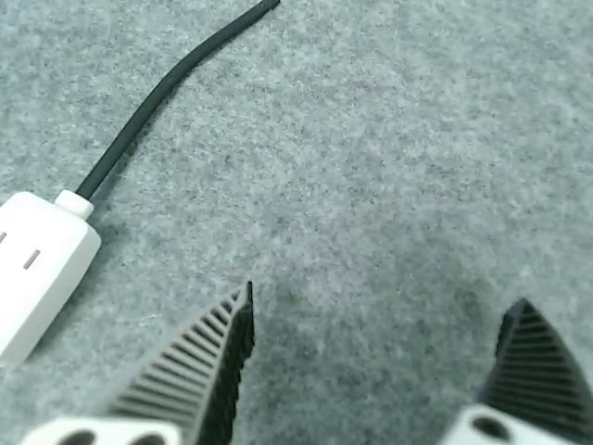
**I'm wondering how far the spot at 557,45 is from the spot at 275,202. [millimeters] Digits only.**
176

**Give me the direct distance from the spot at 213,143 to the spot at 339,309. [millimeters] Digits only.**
84

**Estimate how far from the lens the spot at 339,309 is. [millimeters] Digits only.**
158

